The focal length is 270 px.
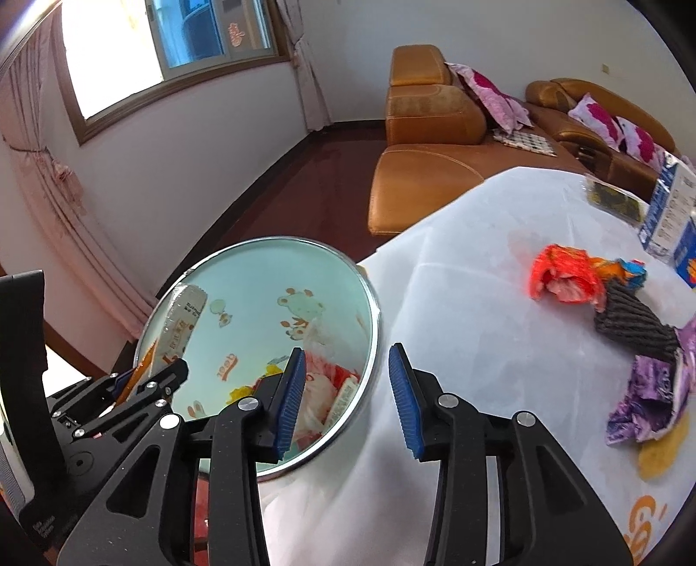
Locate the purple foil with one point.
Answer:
(653, 392)

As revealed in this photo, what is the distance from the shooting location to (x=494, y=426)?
0.224ft

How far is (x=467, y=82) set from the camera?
94.4 centimetres

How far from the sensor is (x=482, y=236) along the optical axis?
0.659 ft

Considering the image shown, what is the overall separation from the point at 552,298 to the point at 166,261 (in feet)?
4.355

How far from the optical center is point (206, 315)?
0.901 ft

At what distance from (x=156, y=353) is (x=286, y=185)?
1.806 metres

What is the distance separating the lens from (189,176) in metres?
1.091

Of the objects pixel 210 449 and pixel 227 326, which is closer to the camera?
pixel 210 449

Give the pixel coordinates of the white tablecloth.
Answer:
(478, 304)

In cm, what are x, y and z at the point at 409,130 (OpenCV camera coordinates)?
(26.6, -63.0, 93.8)

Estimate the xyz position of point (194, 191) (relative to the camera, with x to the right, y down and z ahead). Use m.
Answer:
(-0.758, -0.475, 1.146)

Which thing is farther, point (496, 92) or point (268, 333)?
point (496, 92)

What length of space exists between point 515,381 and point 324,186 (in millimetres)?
1720

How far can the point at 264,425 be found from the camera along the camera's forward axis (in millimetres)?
72

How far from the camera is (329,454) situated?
14.3cm

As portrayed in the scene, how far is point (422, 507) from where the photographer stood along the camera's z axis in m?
0.087

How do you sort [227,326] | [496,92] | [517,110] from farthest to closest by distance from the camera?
[517,110] > [496,92] > [227,326]

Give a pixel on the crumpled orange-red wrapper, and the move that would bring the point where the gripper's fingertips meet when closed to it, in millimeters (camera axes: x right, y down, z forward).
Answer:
(565, 274), offset (145, -44, 3)

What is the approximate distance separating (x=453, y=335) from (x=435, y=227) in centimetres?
11.5
